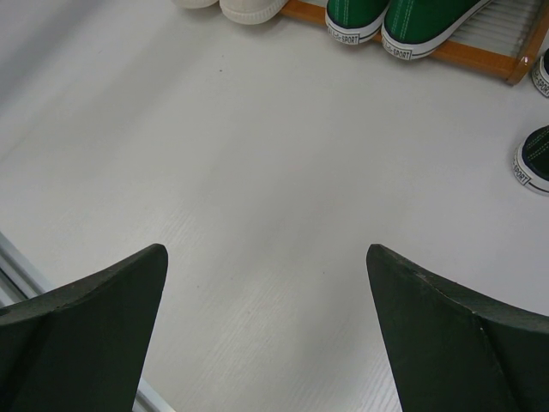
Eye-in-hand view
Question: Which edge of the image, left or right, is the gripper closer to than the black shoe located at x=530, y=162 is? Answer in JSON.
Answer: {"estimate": "left"}

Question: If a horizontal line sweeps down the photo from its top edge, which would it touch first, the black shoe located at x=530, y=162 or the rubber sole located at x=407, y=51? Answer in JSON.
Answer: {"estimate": "the rubber sole"}

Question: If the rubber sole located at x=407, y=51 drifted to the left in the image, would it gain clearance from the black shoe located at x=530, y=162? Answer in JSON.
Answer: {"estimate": "yes"}

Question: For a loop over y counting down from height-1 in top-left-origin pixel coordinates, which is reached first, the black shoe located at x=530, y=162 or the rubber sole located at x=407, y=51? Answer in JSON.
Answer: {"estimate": "the black shoe"}

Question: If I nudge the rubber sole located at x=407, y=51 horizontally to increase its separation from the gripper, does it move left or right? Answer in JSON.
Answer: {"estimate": "right"}

